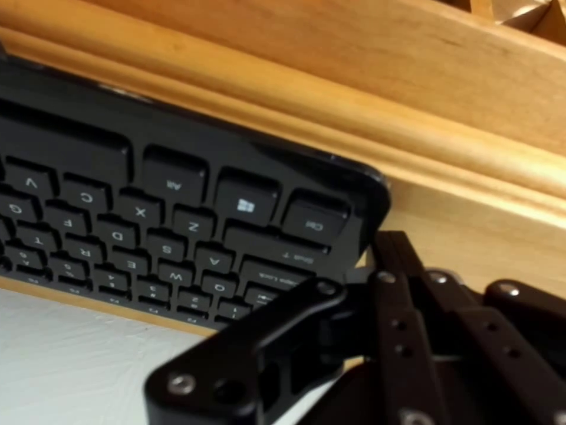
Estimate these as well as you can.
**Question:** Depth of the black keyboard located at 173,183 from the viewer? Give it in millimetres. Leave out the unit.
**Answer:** 152

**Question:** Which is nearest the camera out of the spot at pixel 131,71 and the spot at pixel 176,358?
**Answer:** spot at pixel 176,358

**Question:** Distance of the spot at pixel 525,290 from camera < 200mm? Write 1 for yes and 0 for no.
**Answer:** 1

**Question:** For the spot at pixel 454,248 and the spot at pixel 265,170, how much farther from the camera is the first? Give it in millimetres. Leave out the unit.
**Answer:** 37

